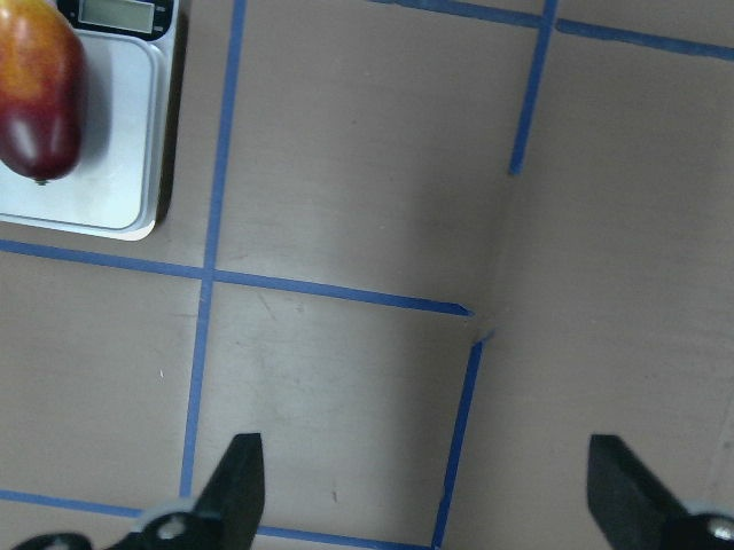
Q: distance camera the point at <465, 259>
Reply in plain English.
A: Approximately 44.9 centimetres.
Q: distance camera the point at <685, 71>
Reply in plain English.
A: Approximately 42.7 centimetres.
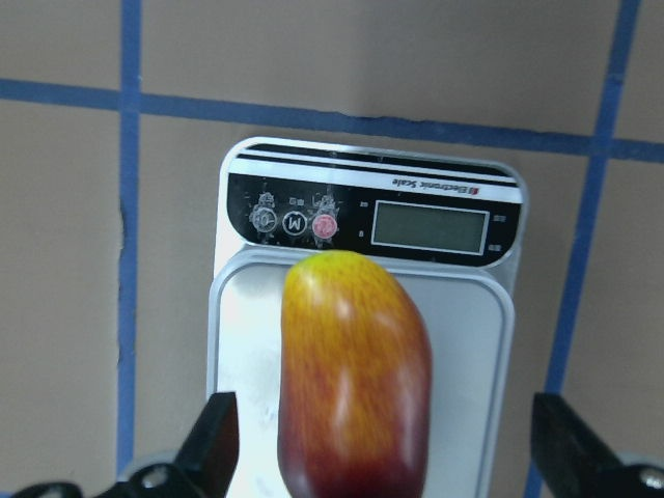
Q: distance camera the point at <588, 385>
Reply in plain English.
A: Approximately 26.7 centimetres.
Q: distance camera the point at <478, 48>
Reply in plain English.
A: Approximately 23.6 centimetres.
